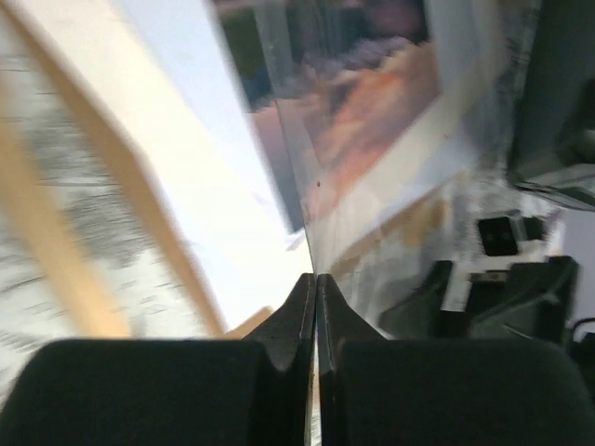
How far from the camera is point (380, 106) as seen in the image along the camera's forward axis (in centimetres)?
32.7

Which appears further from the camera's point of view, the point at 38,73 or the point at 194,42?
the point at 194,42

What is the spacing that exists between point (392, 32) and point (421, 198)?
0.150 m

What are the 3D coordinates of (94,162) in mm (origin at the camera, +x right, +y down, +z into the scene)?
(-107, -32, 218)

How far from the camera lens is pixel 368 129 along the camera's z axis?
323 mm

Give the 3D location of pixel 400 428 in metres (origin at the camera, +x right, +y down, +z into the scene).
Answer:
(0.008, 0.015, 0.029)

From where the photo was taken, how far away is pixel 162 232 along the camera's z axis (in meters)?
0.244

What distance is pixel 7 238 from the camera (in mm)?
203

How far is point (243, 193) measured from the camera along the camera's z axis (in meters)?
0.269

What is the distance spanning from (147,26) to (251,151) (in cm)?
9.1

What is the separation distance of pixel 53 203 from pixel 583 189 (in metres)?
0.553

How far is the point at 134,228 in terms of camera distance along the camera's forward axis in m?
0.235

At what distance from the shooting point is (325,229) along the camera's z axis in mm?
315

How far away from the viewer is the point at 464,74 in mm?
384

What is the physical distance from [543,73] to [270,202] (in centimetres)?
32.5

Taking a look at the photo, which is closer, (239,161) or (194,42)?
(194,42)
